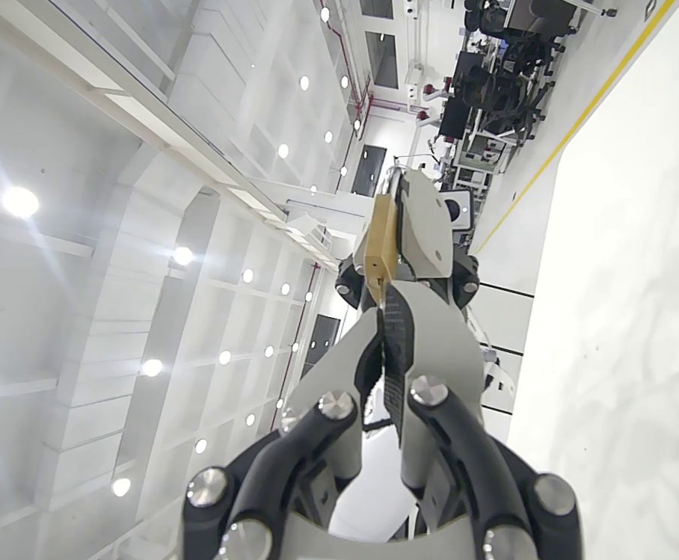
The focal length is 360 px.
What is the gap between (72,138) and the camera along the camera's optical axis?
301.1cm

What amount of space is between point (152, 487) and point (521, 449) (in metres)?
5.076

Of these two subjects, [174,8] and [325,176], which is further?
[325,176]

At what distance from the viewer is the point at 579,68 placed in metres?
2.847

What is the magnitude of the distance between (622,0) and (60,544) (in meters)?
6.463

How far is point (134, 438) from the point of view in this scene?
3.979 meters

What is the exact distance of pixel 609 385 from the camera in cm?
30.2

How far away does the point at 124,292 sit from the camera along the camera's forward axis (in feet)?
11.473

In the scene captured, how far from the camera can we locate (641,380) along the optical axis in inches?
10.18

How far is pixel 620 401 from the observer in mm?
280

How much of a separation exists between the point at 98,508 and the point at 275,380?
3.226 m

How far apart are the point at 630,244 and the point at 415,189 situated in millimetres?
283

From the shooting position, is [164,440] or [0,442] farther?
[164,440]

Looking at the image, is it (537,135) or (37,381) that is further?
(537,135)

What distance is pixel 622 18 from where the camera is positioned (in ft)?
7.021

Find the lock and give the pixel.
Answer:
[378,242]

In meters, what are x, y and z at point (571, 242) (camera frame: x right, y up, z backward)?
(0.316, 0.052, -0.461)

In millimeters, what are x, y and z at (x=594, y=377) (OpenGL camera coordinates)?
(259, -97, -333)
